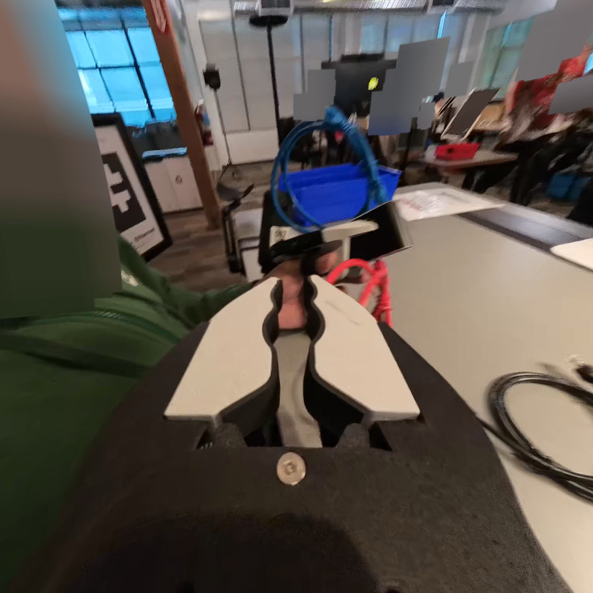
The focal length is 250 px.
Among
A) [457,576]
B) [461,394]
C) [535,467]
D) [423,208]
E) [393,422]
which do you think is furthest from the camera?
[423,208]

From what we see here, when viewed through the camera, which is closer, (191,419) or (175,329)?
(191,419)

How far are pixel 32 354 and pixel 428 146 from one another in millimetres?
3536

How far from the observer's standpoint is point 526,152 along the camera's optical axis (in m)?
2.80

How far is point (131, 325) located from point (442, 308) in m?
0.40

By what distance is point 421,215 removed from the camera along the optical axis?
2.241ft

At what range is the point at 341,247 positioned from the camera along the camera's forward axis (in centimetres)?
27.6

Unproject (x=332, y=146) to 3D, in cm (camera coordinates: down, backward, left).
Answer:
(-209.9, -348.0, -50.1)

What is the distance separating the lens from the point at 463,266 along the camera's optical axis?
46.7 centimetres

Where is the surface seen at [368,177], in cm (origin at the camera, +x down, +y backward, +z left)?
(-12.8, -26.8, -7.8)

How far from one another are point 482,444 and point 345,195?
0.66 metres

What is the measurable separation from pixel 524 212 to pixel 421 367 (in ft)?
2.71

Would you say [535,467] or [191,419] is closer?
[191,419]

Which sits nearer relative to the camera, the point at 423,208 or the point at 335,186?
the point at 335,186

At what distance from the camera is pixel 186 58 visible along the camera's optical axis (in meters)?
4.68

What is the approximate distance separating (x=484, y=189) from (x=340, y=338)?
3573mm

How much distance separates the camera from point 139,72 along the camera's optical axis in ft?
13.84

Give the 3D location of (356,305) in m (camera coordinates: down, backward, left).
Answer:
(0.004, -0.104, -0.025)

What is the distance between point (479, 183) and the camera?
106.86 inches

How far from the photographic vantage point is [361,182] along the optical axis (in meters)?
0.63

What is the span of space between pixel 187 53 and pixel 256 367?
6810 millimetres

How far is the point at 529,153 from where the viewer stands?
2.81 meters

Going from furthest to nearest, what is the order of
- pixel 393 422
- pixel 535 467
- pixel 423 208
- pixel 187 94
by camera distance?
pixel 187 94, pixel 423 208, pixel 535 467, pixel 393 422
